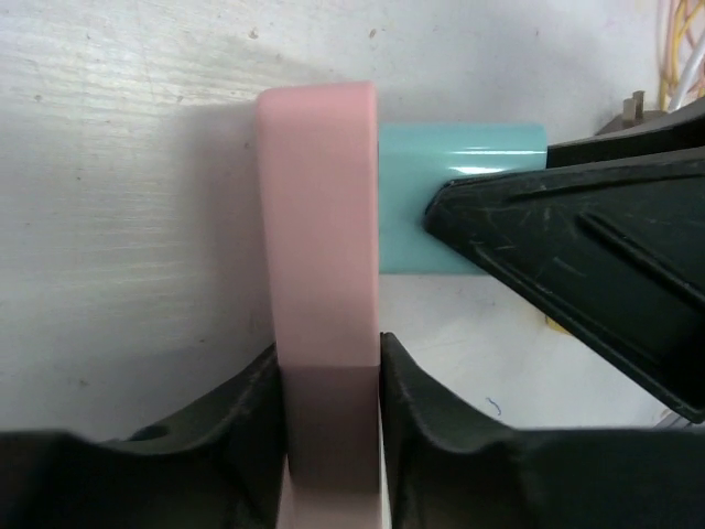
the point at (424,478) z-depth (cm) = 6.2
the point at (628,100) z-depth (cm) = 24.8
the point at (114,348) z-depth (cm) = 11.5
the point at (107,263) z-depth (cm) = 11.0
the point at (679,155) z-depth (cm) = 9.4
